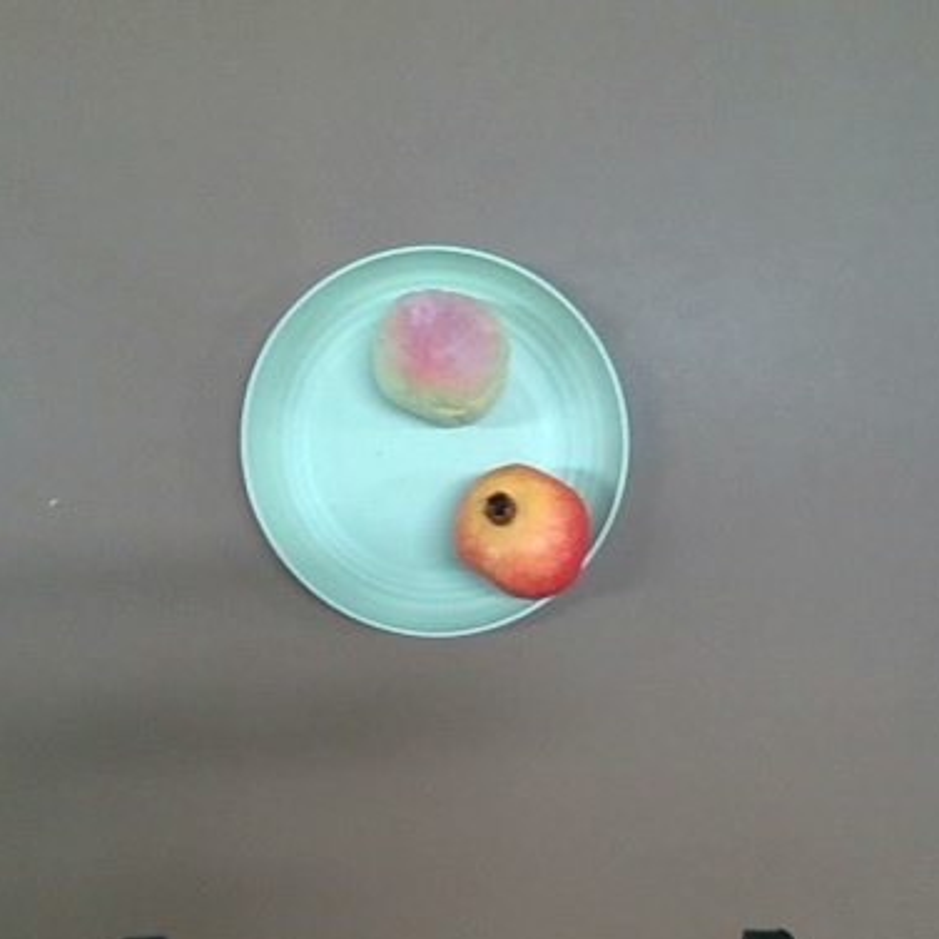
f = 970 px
Question: Is the apple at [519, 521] less wide than 20 centimeters? Answer in JSON.
Answer: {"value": true}

Question: Toward the green plate at [357, 484]: must the apple shift left or right in the frame? Answer in JSON.
Answer: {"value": "left"}

